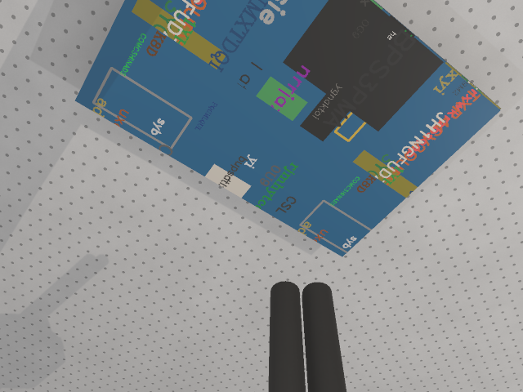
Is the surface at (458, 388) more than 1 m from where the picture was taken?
No
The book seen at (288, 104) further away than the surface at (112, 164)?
No
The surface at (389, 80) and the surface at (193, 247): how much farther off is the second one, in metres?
0.122
